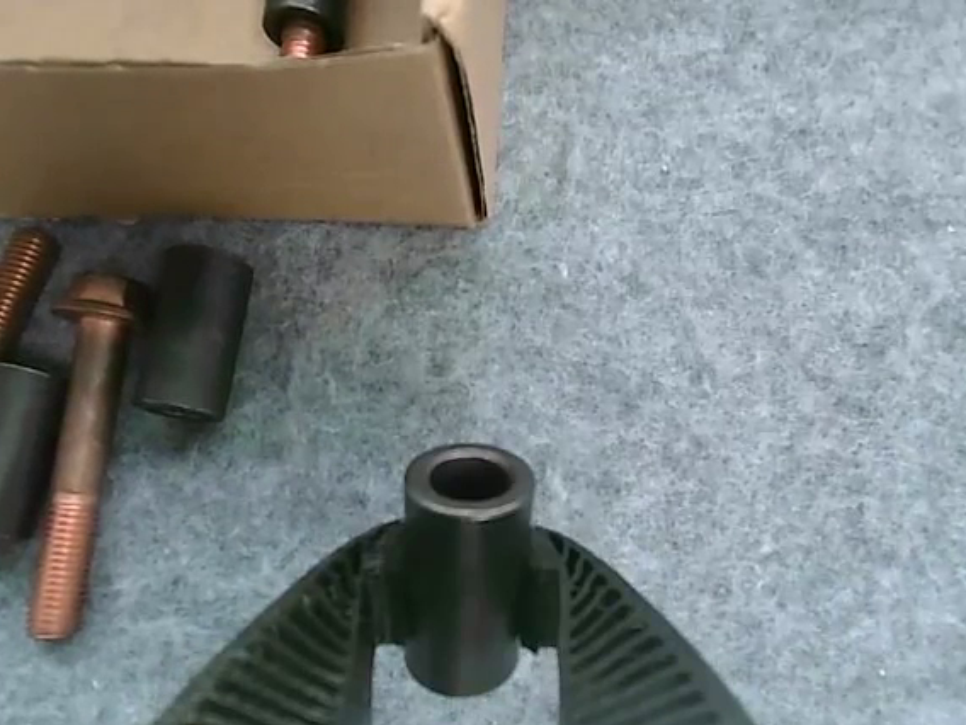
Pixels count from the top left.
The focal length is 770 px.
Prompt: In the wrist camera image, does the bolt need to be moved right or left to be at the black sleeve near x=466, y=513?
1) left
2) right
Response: 2

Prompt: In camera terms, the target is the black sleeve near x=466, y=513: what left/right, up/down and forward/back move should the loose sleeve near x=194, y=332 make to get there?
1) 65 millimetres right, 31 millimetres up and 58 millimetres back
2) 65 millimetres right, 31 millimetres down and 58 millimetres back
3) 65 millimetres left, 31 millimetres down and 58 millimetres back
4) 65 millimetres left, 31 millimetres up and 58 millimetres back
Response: 2

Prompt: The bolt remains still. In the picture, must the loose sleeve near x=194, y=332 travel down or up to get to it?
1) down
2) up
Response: 1

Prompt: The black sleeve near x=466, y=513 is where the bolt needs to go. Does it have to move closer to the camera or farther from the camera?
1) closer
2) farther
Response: 1

